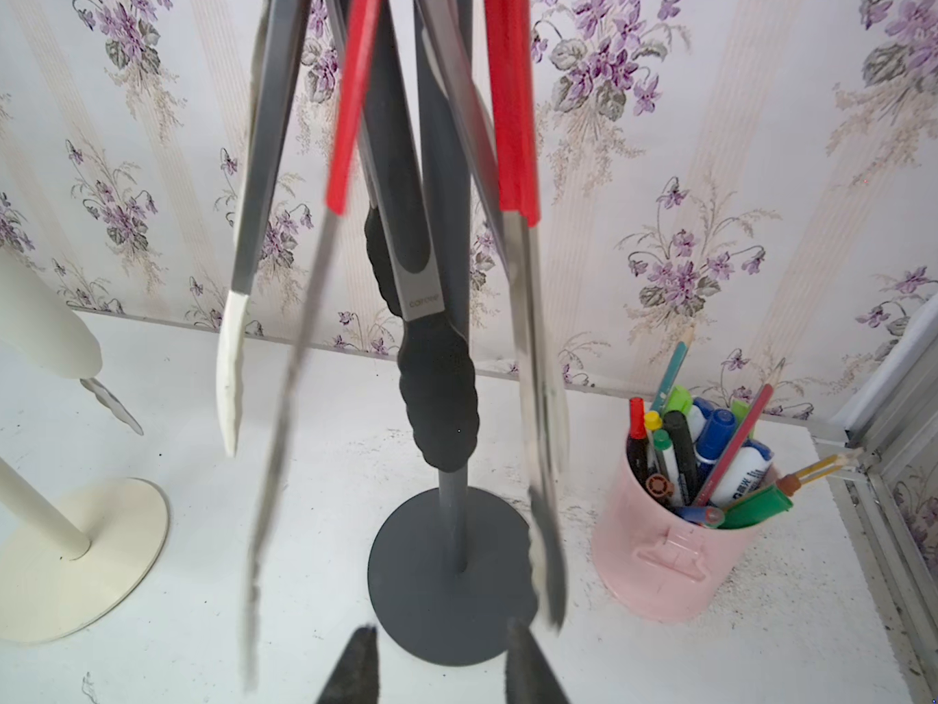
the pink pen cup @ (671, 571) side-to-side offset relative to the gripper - 147 mm right
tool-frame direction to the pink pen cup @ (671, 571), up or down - down
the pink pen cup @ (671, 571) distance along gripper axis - 153 mm
